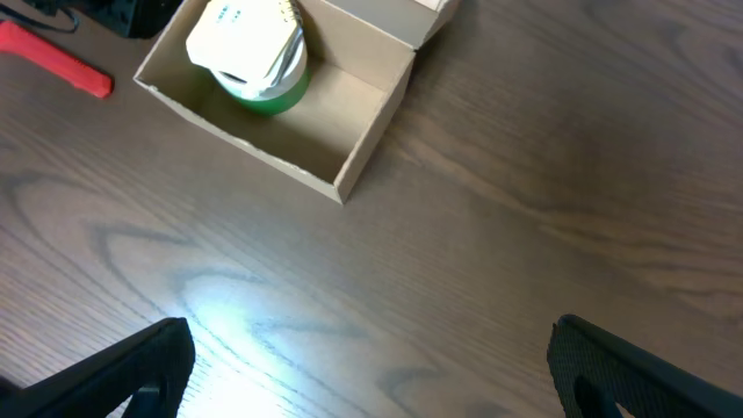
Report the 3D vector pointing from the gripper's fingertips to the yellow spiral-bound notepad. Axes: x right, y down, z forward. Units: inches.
(-4.0, -7.0, 8.4)
